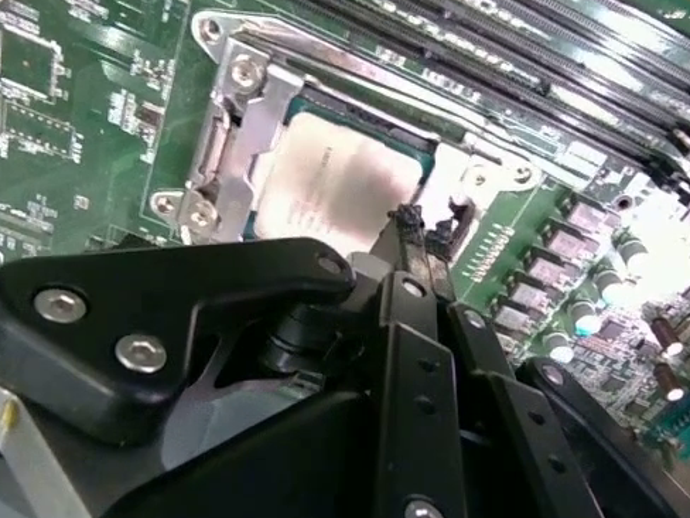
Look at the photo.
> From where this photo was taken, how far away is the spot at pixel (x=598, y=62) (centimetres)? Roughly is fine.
Approximately 14 centimetres.
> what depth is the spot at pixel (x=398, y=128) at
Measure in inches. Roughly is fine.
Approximately 6 inches.
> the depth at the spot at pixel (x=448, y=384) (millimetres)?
Approximately 88 millimetres.
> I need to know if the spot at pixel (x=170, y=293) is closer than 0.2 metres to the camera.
Yep.
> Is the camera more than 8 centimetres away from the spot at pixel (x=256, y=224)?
Yep.
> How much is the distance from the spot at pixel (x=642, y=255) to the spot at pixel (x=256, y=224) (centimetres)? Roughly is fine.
Approximately 12 centimetres.
